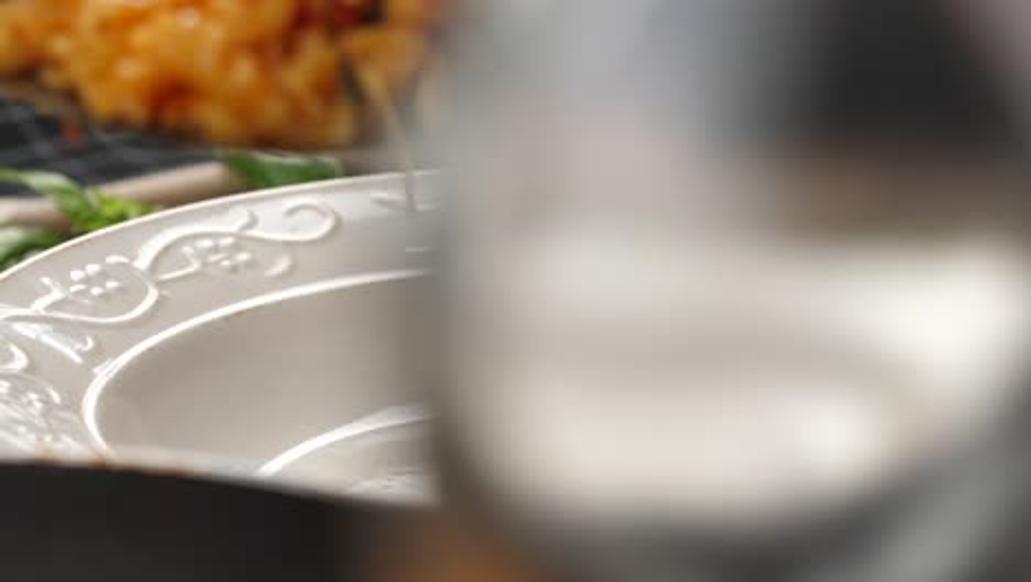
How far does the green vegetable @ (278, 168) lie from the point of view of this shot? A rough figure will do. 1037 mm
